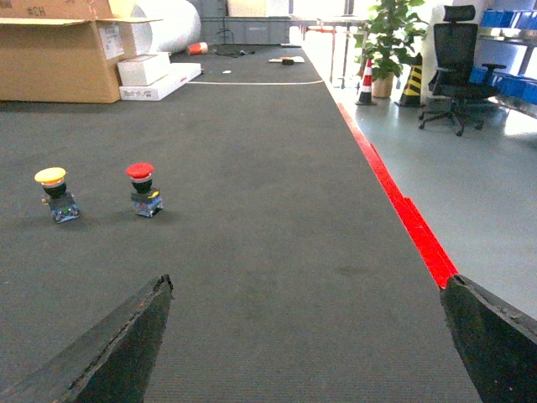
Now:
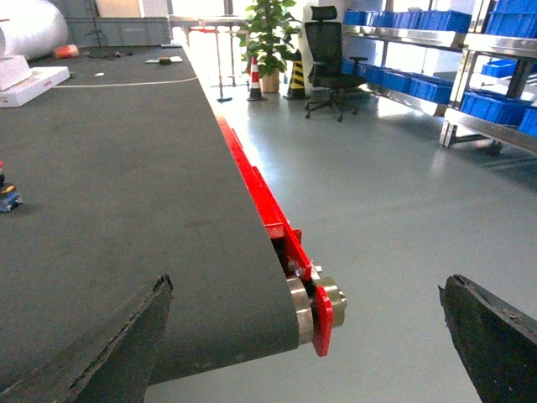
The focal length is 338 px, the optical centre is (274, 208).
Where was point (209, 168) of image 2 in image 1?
[352, 192]
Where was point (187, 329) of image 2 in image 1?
out of view
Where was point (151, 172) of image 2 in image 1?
[288, 189]
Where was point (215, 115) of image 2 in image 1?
[348, 125]
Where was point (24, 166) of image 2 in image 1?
[163, 165]
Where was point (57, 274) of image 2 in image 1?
[199, 309]
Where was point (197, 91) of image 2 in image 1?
[325, 95]
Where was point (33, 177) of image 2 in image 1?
[171, 179]
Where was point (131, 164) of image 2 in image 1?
[265, 176]
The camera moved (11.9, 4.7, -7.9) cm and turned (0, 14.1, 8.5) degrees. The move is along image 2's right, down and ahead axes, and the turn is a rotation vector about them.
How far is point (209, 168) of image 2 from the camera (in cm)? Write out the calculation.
Match in image 1: (352, 192)
Lens distortion: small
Without the rotation = (352, 192) rotated by (0, -14.1, -8.5) degrees = (265, 187)
Disparity in x = 265 − 209 = 56 px
Pixels from centre = 265 − 274 = -9 px
Depth = (focal length × move right − pixels from centre × move ahead) / disparity = (338 × 11.9 − (-9) × (-7.9)) / 56 = (4022.2 − 71.1) / 56 = 3951.1 / 56 = 70.6 cm
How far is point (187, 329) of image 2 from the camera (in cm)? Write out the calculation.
Match in image 1: out of view, so can't triangulate
Estimated depth ≈ 36.3 cm
